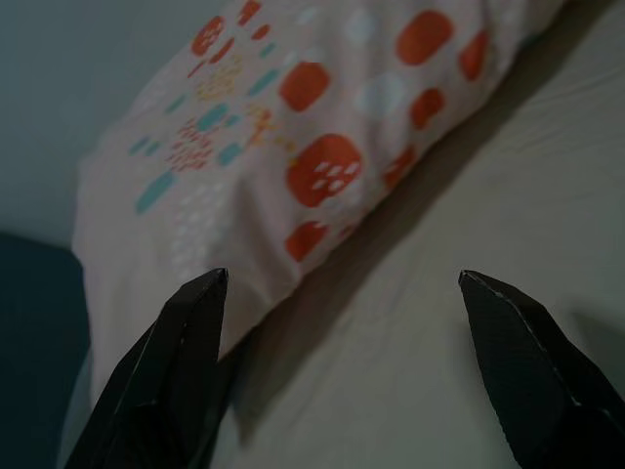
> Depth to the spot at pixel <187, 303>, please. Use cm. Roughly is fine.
9
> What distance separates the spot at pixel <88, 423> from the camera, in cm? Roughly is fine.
7
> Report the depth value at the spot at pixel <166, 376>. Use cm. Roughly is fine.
7
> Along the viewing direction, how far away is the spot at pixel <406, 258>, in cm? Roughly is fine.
31
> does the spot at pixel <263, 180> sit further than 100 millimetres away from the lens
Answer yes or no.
yes
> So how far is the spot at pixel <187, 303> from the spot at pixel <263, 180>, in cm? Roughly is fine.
17
